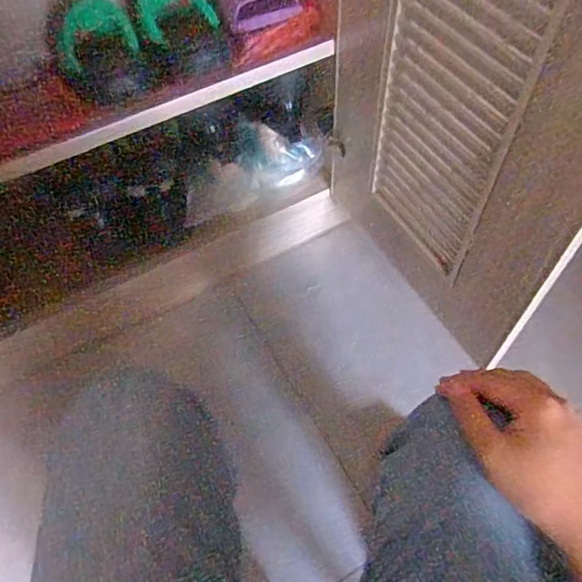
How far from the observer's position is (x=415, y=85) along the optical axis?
1.935 ft

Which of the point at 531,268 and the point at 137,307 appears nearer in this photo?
the point at 531,268

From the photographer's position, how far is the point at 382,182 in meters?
0.751

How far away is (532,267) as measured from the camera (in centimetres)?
53.9

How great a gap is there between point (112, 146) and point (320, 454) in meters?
0.576

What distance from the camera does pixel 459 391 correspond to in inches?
14.35

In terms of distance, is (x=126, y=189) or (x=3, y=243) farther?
(x=126, y=189)

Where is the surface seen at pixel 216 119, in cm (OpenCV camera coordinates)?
(-12.0, -27.4, 82.9)

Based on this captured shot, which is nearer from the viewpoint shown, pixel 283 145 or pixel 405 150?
pixel 405 150

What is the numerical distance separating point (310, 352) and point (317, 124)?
378 millimetres

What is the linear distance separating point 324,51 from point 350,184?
0.714ft

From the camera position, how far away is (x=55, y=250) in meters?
0.796

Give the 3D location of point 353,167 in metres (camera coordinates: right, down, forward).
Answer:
(0.098, -0.193, 0.812)

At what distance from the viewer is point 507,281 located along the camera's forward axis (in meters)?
0.590

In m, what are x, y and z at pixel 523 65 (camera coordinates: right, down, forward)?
(0.199, -0.193, 0.445)

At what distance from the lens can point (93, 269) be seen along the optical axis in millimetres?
829

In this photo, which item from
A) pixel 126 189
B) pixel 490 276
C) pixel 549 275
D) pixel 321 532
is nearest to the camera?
pixel 549 275

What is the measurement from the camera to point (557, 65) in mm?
416

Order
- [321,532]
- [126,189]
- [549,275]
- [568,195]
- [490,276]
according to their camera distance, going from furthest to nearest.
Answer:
[126,189] > [321,532] > [490,276] > [549,275] > [568,195]

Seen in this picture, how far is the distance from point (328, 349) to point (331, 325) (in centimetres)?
4.3

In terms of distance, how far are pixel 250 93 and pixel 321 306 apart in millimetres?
371

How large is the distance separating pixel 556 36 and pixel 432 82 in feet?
0.552

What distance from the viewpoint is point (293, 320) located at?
919 mm
